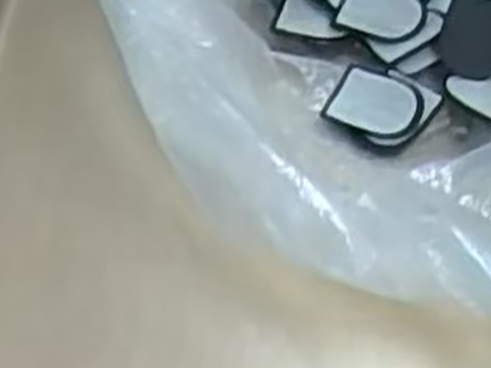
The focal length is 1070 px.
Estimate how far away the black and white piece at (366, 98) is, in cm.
39.7
